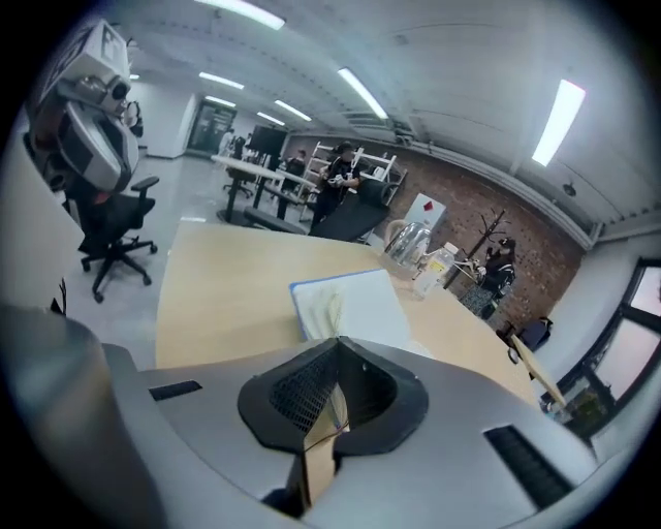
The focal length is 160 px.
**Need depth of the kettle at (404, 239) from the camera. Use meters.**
about 0.552m

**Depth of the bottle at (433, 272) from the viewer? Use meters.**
about 0.419m

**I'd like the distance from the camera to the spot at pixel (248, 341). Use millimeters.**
about 156mm

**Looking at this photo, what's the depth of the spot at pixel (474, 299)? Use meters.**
about 1.677m

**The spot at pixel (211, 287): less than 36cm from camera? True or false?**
true

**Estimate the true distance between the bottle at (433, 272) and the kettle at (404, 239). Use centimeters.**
about 17.9cm

